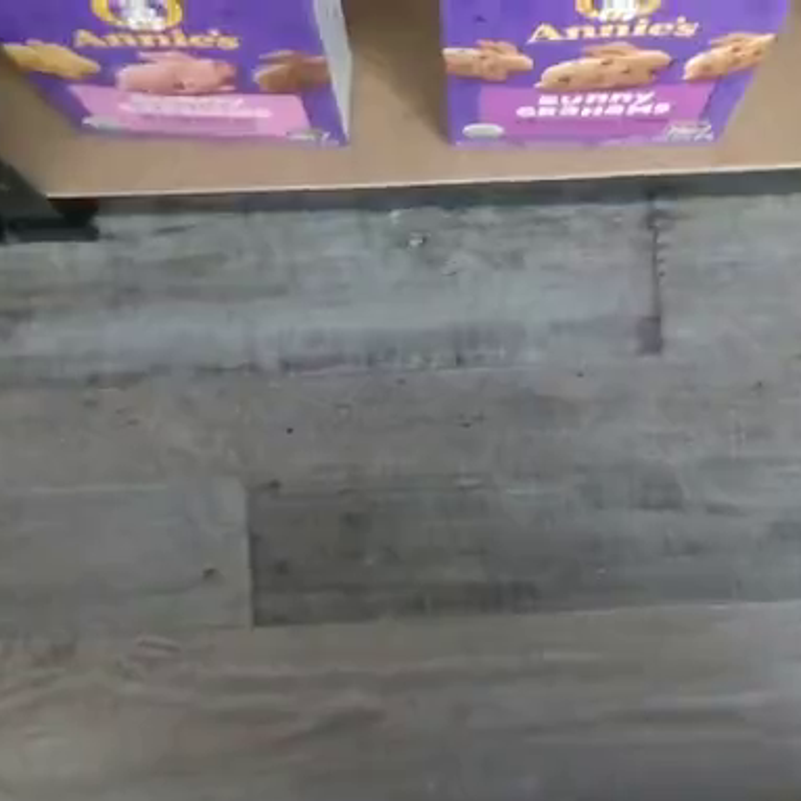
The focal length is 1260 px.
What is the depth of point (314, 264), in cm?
72.7
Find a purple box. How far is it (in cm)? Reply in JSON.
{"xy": [542, 72], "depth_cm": 55.3}
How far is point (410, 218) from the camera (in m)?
0.73
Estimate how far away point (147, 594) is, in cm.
72.1
